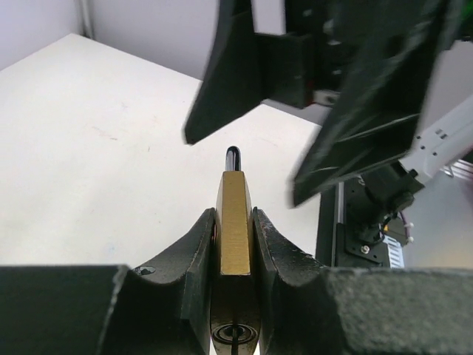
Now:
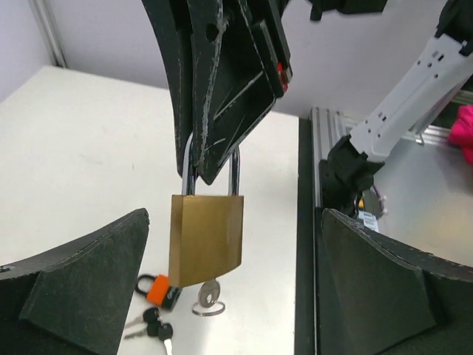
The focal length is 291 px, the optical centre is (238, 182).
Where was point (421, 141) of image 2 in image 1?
[450, 173]
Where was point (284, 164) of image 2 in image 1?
hidden
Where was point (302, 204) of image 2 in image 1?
[323, 217]
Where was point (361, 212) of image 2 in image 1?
[385, 237]
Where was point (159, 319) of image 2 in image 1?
hidden
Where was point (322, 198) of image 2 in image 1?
[346, 214]
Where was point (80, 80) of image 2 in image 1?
[105, 54]
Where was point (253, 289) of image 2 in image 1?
hidden
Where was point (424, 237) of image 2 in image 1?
hidden
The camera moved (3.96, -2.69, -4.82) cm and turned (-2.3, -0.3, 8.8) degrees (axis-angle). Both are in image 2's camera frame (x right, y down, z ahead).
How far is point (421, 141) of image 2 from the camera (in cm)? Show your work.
Match in image 1: (450, 173)
Lens distortion: small
Corrected for the turn = (450, 173) rotated by (2.3, 0.3, -8.8) degrees = (448, 129)
Disparity in x = 448 - 421 = 27 px
Pixels from centre = 448 - 238 = 210 px
Depth = (focal length · move right - pixels from centre · move ahead) / disparity = (291 · 3.96 - 210 · (-4.82)) / 27 = (1152.36 - (-1012.2)) / 27 = 2164.56 / 27 = 80.2 cm
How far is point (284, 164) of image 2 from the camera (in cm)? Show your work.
Match in image 1: hidden, so can't triangulate
Depth by eye ≈ 66.4 cm
